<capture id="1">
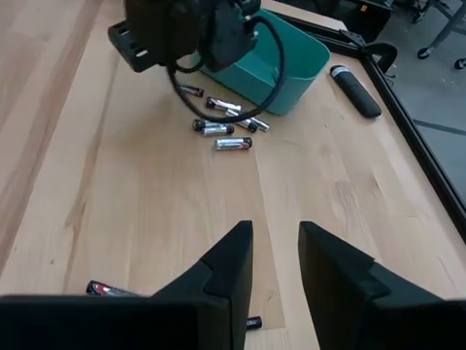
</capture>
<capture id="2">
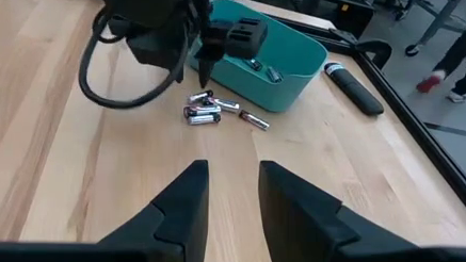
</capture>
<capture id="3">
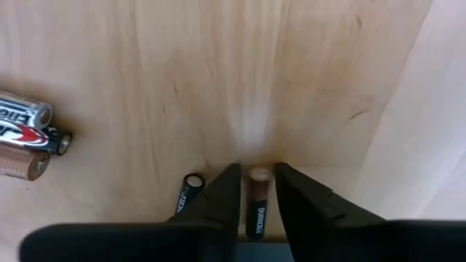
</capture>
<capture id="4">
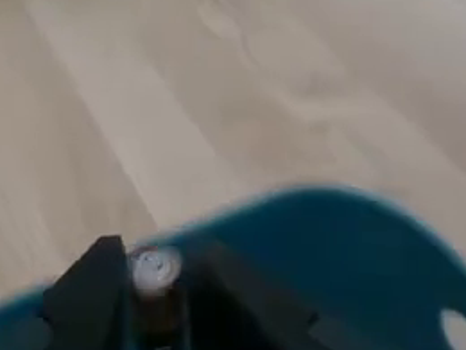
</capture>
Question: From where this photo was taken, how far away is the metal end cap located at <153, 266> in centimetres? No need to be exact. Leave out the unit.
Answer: 10

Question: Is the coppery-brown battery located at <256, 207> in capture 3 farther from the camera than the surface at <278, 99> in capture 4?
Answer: No.

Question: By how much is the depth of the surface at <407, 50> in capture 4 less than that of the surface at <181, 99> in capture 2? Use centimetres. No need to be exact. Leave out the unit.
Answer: 11

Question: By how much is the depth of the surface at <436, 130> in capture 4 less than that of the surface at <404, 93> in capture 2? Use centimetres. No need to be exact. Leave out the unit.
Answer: 250

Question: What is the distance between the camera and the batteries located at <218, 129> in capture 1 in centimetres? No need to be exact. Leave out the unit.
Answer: 41

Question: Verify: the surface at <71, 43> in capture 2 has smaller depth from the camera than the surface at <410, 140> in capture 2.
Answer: Yes.

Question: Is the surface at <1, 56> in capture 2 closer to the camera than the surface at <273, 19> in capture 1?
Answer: Yes.

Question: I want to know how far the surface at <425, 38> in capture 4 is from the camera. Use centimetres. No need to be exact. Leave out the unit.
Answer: 36

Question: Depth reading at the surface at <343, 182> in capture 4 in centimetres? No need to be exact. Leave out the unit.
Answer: 29

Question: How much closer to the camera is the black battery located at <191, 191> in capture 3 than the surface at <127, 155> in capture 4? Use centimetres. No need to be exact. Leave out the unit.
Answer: 19

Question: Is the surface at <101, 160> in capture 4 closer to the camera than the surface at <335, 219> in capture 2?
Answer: No.

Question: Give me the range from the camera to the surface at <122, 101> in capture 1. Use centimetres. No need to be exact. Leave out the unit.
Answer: 41

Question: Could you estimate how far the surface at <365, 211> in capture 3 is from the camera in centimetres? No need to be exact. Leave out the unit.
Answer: 6

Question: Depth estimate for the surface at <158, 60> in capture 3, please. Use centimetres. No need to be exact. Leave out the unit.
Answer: 8

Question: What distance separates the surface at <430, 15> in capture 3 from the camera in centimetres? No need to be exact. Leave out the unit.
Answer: 7

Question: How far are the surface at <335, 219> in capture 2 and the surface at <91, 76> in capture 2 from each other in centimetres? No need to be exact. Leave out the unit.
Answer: 43

